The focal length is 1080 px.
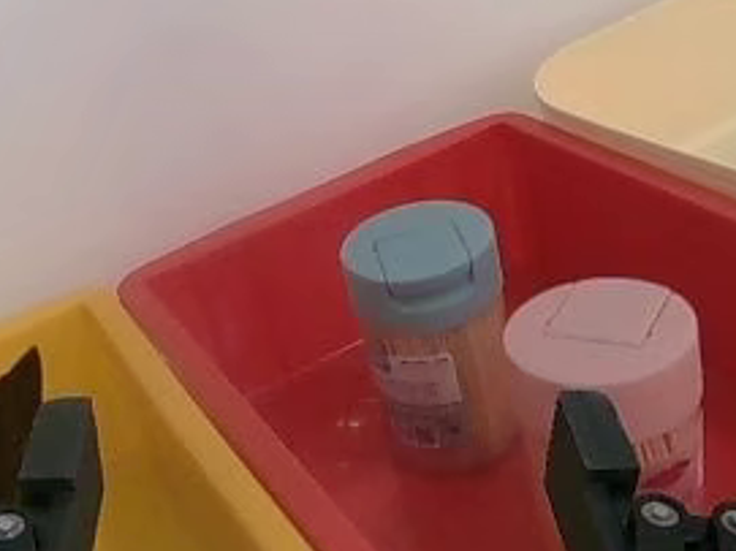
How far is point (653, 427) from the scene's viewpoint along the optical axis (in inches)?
10.69

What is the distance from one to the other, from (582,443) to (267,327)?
0.897 ft

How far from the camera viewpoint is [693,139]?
526mm

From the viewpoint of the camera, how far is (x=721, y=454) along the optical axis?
1.148 feet

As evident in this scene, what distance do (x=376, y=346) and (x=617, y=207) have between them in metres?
0.11

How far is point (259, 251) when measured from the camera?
41.4 centimetres

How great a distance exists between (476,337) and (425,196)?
0.11 m

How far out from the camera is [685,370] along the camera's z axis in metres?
0.27

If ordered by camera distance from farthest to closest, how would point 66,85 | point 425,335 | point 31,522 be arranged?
point 66,85, point 425,335, point 31,522

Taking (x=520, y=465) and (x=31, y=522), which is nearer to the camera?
(x=31, y=522)

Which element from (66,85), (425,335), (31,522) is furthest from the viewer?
(66,85)

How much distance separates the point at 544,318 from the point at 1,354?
205mm

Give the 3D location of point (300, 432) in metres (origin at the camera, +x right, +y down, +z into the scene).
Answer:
(-0.026, 0.060, 0.407)

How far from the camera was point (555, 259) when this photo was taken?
447mm

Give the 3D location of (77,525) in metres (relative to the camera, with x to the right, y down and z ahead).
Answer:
(-0.042, 0.036, 0.150)

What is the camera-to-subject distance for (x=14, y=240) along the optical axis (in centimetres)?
43.9

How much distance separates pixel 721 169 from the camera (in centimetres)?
35.8

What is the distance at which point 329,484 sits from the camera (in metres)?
0.38

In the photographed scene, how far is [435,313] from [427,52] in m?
0.20

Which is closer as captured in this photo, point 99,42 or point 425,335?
point 425,335

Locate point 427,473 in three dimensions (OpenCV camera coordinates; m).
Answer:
(0.020, 0.069, 0.369)

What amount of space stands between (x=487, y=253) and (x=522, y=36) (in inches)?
8.63

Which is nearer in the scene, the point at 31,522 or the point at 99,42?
the point at 31,522
